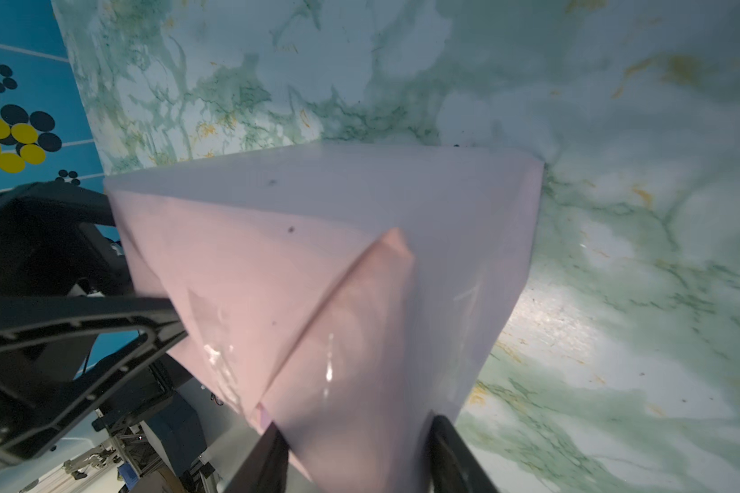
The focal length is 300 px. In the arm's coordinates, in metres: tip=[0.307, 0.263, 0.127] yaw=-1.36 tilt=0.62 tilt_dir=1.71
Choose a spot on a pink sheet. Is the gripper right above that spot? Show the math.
Pink sheet: pixel (270, 254)
Spot straight below the gripper: (353, 431)
Gap right in the picture ≈ -0.018 m
Gap up in the picture ≈ 0.056 m
Picture right, in the arm's axes = (cos(yaw), sin(yaw)) = (cos(-1.36), sin(-1.36)) = (0.209, -0.978)
Picture up, in the arm's axes = (-sin(yaw), cos(yaw)) = (0.978, 0.209)
Move = gap right × picture right + gap up × picture up = -0.018 × (0.209, -0.978) + 0.056 × (0.978, 0.209) = (0.051, 0.029) m
Goal = tip + move = (0.307, 0.263) + (0.051, 0.029) = (0.358, 0.292) m
Length of the move = √(0.051² + 0.029²) = 0.059 m
Lined up (within 0.02 m)? 0.059 ≥ 0.02, so no
